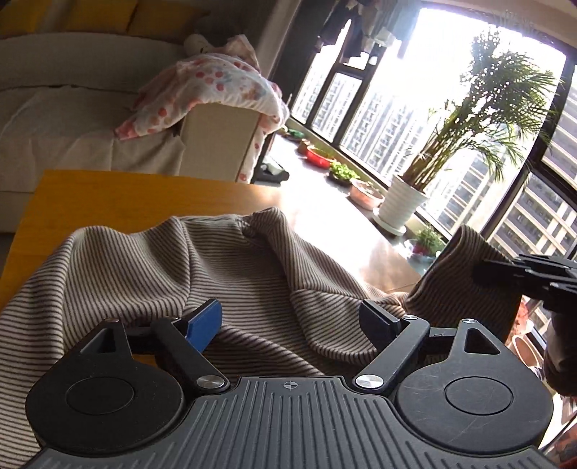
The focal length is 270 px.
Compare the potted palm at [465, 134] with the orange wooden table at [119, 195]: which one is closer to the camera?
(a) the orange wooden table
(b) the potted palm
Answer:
a
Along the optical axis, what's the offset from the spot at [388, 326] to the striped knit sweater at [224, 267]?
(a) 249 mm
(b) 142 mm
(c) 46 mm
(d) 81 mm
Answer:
b
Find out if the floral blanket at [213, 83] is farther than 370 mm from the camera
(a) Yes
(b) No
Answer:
a
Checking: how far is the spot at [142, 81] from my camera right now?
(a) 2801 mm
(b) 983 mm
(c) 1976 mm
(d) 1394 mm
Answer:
b
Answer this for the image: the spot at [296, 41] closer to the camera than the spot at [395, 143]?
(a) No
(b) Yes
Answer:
b
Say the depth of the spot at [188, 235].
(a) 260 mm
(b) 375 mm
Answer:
a
